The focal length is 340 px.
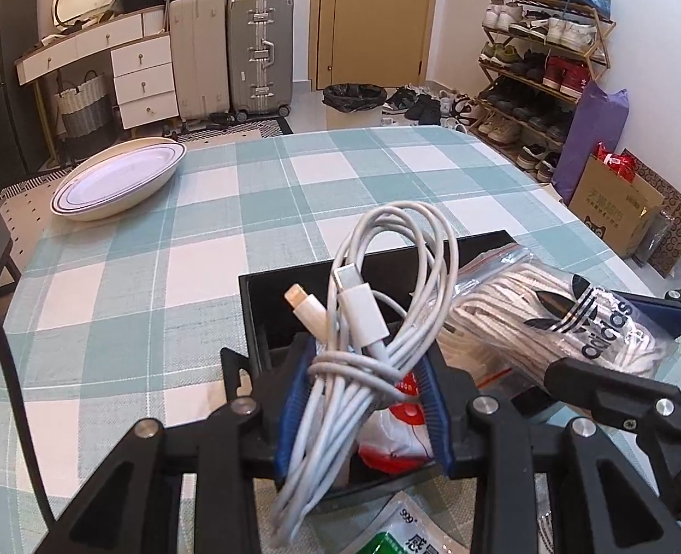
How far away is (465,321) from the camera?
14.3cm

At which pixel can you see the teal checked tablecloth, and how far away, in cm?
[150, 274], 27.3 cm

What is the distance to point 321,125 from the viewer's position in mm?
1641

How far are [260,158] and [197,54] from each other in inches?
58.08

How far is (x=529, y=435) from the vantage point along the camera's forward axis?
6.4cm

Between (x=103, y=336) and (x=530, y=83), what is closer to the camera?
(x=103, y=336)

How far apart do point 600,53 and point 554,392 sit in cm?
160.2

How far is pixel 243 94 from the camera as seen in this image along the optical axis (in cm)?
158.2

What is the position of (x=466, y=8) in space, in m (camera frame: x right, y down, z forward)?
(0.819, -1.809, 1.612)

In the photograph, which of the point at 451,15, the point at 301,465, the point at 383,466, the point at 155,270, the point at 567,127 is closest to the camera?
the point at 301,465

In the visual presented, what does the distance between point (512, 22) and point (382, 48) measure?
46.36 inches

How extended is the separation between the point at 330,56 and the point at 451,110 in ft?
3.089

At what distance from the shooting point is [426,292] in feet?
0.363

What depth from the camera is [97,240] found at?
30.3 cm

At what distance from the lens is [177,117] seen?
1572mm

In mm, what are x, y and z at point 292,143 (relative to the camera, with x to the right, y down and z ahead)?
(-73, -197, 469)

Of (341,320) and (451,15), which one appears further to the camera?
(451,15)

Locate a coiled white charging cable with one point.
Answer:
(363, 324)

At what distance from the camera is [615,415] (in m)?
0.076
